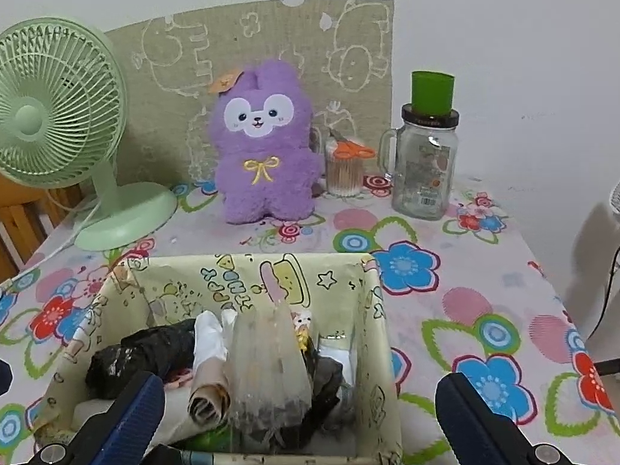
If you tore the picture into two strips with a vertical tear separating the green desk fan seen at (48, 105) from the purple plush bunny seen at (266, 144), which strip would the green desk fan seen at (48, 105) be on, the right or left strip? Left
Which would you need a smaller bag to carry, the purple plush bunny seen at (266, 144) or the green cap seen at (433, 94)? The green cap
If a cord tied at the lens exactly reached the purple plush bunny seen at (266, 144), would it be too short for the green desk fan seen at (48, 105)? No
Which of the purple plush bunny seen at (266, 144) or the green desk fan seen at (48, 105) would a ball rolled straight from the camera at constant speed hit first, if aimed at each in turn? The green desk fan
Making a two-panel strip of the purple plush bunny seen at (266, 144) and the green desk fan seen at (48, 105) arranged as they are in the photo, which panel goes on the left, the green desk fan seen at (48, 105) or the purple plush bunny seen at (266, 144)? The green desk fan
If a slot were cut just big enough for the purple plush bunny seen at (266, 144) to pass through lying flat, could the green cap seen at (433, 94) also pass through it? Yes
